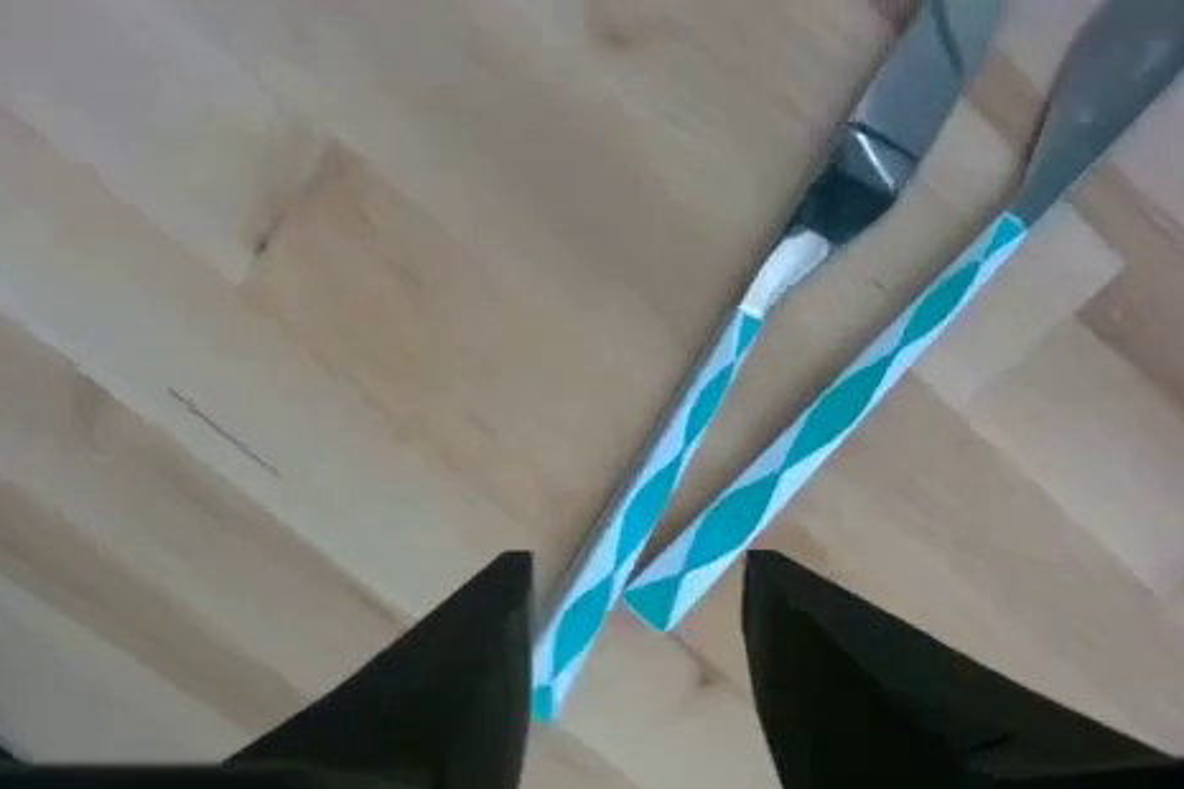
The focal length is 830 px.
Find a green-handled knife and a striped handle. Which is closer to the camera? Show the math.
Green-handled knife: at (1139, 39), depth ≈ 15.1 cm
Striped handle: at (681, 573), depth ≈ 19.5 cm
Comparison: 15.1 < 19.5
Answer: green-handled knife
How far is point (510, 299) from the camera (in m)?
0.187
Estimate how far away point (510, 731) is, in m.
0.087
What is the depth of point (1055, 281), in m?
0.171
